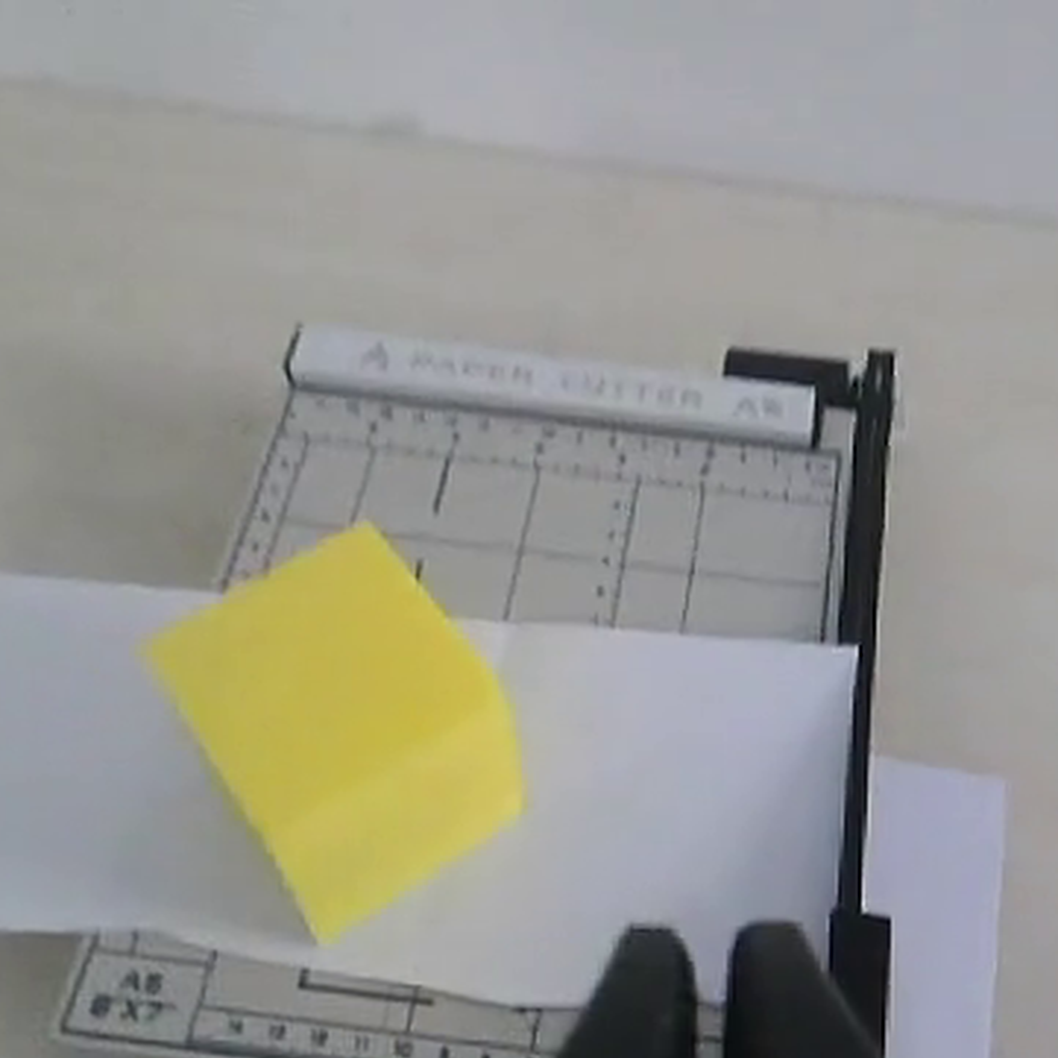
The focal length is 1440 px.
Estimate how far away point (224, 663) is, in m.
0.331
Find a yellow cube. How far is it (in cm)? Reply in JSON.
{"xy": [353, 719], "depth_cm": 32.5}
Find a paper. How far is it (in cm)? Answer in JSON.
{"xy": [39, 792], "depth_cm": 37.9}
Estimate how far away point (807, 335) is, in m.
0.524
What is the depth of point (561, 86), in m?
0.541
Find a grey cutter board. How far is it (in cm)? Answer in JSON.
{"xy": [529, 514], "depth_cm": 43.1}
